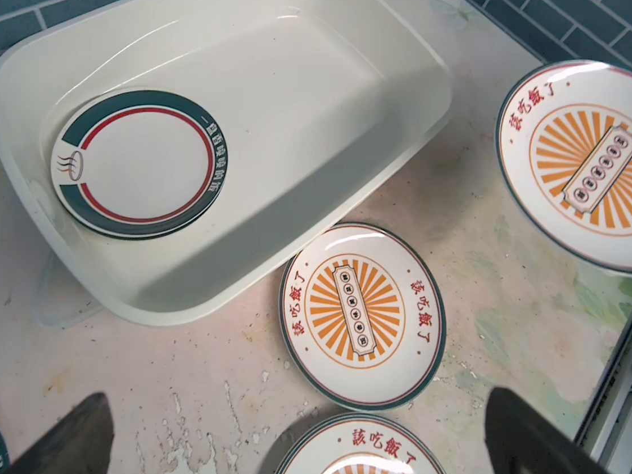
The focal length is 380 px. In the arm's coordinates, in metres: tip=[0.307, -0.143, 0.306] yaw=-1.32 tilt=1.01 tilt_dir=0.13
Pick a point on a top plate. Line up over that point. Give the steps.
Top plate: pixel (626, 191)
Going straight down, the gripper lands at: (234, 427)
Error right in the picture ~ 0.291 m
Error up in the picture ~ 0.144 m
Picture right, in the arm's axes = (cos(yaw), sin(yaw)) = (cos(-1.32), sin(-1.32)) = (0.248, -0.969)
Picture up, in the arm's axes = (-sin(yaw), cos(yaw)) = (0.969, 0.248)
Move = error right * picture right + error up * picture up = 0.291 * (0.248, -0.969) + 0.144 * (0.969, 0.248) = (0.212, -0.246) m
Goal = tip + move = (0.307, -0.143) + (0.212, -0.246) = (0.519, -0.389) m
Distance to move = sqrt(0.212**2 + (-0.246)**2) = 0.325 m
Lined up already (within 0.02 m)? 0.325 >= 0.02, so no
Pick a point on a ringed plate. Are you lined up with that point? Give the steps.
Ringed plate: pixel (362, 305)
Going straight down, the gripper lands at: (234, 427)
Error right in the picture ~ 0.130 m
Error up in the picture ~ 0.104 m
Picture right, in the arm's axes = (cos(yaw), sin(yaw)) = (cos(-1.32), sin(-1.32)) = (0.248, -0.969)
Picture up, in the arm's axes = (-sin(yaw), cos(yaw)) = (0.969, 0.248)
Move = error right * picture right + error up * picture up = 0.130 * (0.248, -0.969) + 0.104 * (0.969, 0.248) = (0.133, -0.100) m
Goal = tip + move = (0.307, -0.143) + (0.133, -0.100) = (0.440, -0.243) m
Distance to move = sqrt(0.133**2 + (-0.100)**2) = 0.166 m
Lined up (within 0.02 m)? 0.166 >= 0.02, so no
